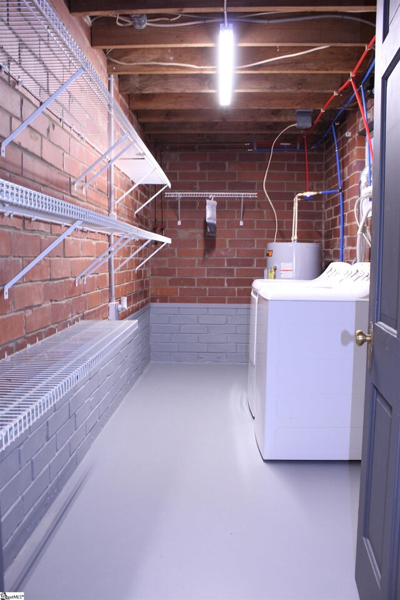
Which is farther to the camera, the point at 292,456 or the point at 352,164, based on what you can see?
the point at 352,164

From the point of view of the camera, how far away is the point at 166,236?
15.1 feet

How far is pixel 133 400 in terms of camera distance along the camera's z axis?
324 centimetres

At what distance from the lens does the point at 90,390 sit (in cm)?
241

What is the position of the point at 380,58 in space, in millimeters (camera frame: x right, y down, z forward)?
(557, -743, 1273)

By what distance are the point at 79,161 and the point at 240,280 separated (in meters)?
2.59

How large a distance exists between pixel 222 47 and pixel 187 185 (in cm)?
231

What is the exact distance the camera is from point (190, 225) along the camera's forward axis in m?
4.55

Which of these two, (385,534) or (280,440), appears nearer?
(385,534)

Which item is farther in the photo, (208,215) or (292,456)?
(208,215)

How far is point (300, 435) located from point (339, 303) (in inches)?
29.9

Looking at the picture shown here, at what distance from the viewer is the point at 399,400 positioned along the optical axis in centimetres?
106

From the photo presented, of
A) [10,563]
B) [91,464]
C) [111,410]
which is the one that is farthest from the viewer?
[111,410]

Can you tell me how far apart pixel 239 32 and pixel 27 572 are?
9.45ft

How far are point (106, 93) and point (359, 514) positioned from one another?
1881 mm

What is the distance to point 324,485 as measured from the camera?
2102 millimetres

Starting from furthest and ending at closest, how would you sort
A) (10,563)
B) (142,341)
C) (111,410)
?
(142,341) → (111,410) → (10,563)

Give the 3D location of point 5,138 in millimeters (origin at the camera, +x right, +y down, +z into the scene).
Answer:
(-709, -588, 1506)

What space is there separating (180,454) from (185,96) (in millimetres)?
2786

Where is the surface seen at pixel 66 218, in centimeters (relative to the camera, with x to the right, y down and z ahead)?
(-40, -25, 125)

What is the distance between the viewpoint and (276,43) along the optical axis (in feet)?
8.12

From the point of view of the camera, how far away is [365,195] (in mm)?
2676

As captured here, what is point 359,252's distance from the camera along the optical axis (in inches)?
108
